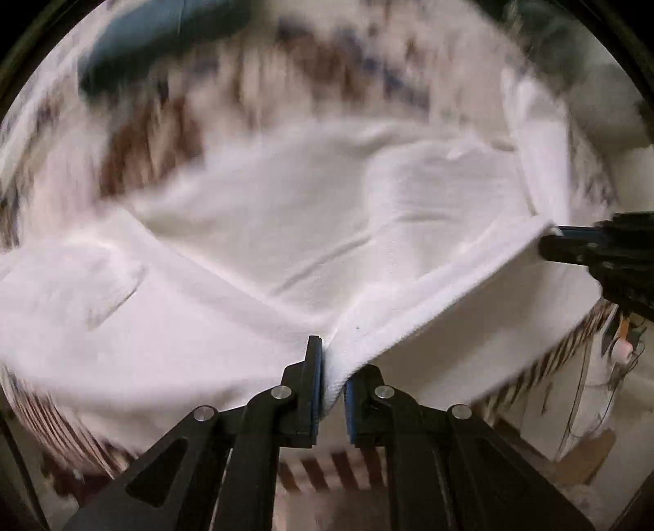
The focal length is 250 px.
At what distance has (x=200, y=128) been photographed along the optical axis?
0.534 ft

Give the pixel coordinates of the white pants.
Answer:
[287, 229]

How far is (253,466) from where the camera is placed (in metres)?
0.044

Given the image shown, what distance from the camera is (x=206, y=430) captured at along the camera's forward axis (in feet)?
0.180

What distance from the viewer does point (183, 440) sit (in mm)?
50

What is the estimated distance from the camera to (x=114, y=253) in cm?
15.1
